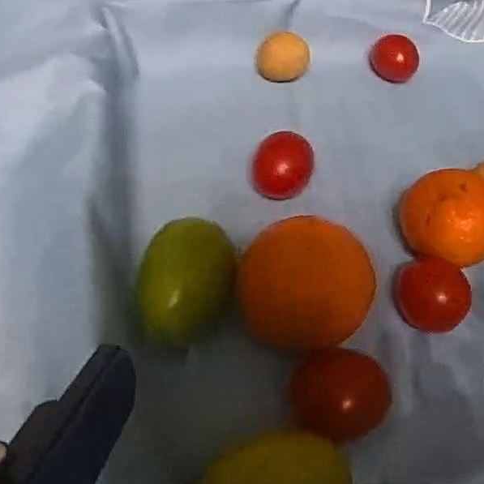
1. Moving the blue floral cloth at (8, 29) the least distance sideways to touch a side border, which border, left or right, would it touch?
A) right B) left
B)
2. Suppose a toy car drives from the blue floral cloth at (8, 29) straight to the photo's left side. Does it have to cross the middle of the photo?
A) no B) yes
A)
